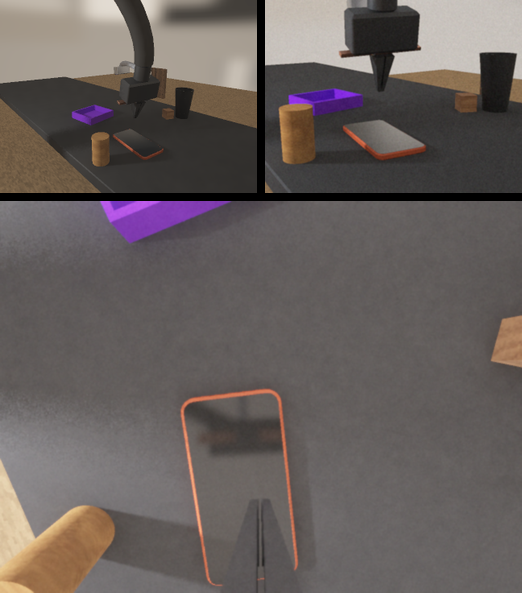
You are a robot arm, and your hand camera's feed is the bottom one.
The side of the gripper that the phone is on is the left.
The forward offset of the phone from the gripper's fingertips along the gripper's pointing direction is 5.3 centimetres.
